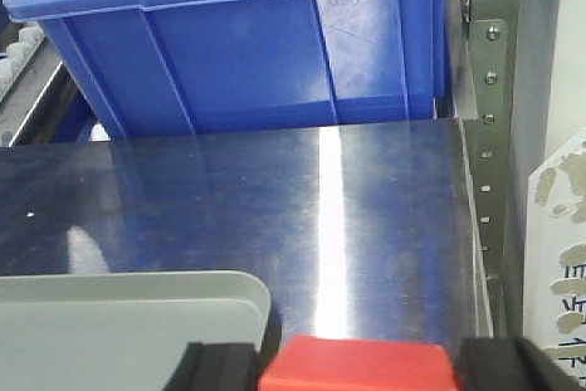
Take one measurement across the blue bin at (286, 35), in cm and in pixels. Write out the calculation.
Actual size ~ 31.6 cm
Endpoints: (48, 35), (443, 35)
Size in the image = 443 - 48 = 395 px
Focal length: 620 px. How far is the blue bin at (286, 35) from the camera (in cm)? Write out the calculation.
Depth = focal length * actual size / size in the image = 620 * 31.6 / 395 = 49.6 cm
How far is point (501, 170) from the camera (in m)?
0.752
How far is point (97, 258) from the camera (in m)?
0.450
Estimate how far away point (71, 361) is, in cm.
37.3
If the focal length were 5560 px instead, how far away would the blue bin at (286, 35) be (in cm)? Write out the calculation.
Depth = focal length * actual size / size in the image = 5560 * 31.6 / 395 = 444.8 cm
